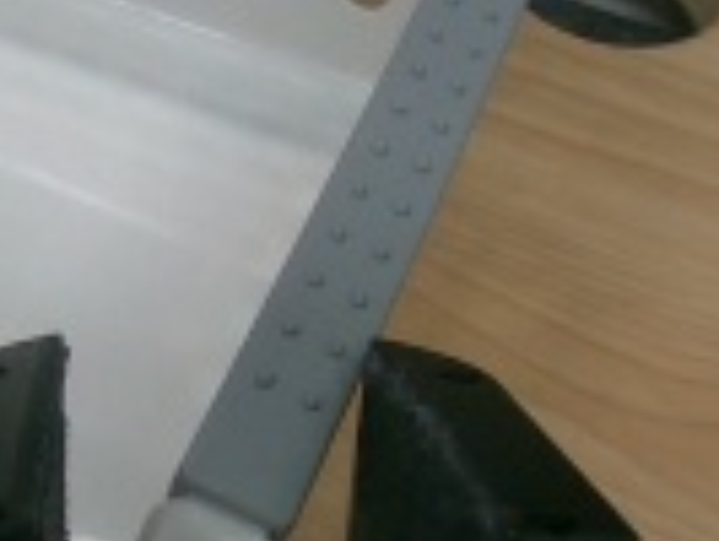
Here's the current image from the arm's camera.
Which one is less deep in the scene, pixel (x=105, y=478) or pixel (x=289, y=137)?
Pixel (x=105, y=478).
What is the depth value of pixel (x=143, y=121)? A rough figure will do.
229mm.
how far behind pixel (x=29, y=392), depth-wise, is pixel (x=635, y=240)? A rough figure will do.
141mm.
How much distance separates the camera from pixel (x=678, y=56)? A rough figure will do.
261mm.
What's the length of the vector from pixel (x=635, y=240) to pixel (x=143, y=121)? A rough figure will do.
93mm.
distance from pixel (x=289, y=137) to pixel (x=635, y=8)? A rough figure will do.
97mm.
